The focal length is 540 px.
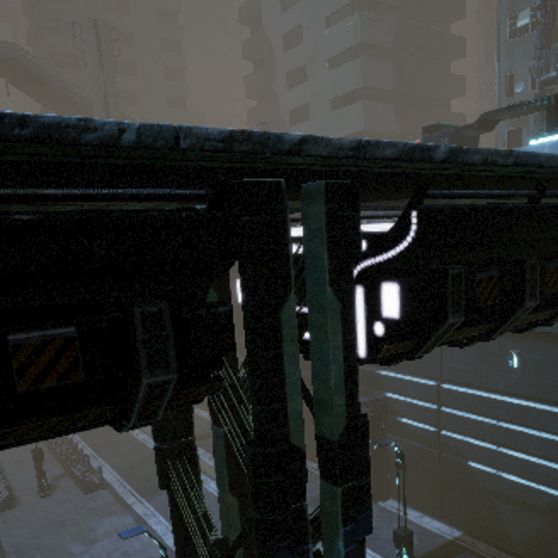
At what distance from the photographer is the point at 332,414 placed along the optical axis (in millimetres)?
5205

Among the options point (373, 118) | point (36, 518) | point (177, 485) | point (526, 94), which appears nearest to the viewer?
point (177, 485)

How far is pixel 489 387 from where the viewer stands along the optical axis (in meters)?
18.6

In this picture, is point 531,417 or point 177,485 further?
point 531,417

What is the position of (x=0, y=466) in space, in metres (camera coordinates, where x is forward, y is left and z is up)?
(31.17, 16.09, -11.10)

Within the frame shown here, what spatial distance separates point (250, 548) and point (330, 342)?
14.4 ft

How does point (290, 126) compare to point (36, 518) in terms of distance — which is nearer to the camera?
point (36, 518)

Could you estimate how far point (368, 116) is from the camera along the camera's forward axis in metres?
43.7

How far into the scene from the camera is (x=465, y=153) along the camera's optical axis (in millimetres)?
4114

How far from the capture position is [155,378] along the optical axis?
12.2 ft

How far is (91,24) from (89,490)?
38216 millimetres

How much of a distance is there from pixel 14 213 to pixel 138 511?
24.0 m

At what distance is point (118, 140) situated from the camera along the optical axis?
9.02 feet

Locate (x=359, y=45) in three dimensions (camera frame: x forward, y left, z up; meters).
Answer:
(43.91, -6.23, 16.90)

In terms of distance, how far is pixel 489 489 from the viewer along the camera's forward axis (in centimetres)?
1855

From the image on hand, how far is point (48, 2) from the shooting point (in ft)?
201

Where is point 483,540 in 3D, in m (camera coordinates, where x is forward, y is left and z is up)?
(19.08, -7.88, -10.03)

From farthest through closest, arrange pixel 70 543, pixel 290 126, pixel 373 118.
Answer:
pixel 290 126, pixel 373 118, pixel 70 543

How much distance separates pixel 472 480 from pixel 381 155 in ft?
61.7

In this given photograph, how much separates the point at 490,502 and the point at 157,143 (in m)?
20.1

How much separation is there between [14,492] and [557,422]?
25830 mm

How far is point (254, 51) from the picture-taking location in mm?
55312

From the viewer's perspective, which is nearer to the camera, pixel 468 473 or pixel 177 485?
pixel 177 485
